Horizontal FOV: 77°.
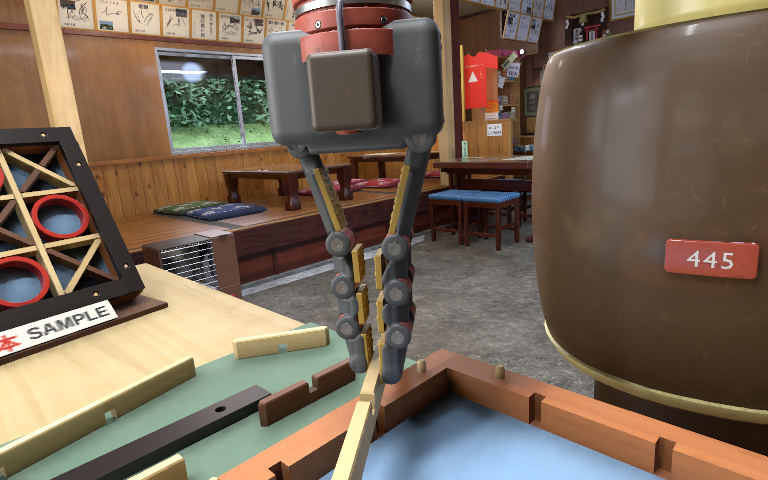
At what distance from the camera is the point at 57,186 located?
0.705 m

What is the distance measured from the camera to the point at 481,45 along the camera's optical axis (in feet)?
22.254

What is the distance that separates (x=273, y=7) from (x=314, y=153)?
220.23 inches

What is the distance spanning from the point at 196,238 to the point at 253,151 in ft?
8.012

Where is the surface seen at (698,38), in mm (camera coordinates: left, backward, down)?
(-238, -365, -153)

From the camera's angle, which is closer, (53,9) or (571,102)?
(571,102)

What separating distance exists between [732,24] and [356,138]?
0.307m

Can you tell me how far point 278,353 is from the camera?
496 millimetres

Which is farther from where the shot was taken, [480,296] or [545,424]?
[480,296]

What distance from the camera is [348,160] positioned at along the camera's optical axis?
6.202 m

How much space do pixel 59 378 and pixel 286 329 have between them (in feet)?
0.780

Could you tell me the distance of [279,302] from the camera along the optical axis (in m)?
3.175

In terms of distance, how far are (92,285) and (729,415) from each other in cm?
76.4

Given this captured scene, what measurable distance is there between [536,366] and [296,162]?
4.177m

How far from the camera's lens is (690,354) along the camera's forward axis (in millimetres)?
410

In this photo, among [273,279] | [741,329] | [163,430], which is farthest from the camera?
[273,279]

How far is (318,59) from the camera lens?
22.1 cm

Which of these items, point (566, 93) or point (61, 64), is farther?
point (61, 64)

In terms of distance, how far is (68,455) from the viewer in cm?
35.3

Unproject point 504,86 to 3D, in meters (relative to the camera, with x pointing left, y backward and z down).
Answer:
(-1.594, -6.379, -2.031)

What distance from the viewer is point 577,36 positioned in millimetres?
6252

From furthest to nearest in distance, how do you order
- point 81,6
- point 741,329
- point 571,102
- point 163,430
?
point 81,6
point 571,102
point 741,329
point 163,430

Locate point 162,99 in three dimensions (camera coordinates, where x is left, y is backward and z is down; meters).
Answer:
(2.077, -4.522, -1.318)
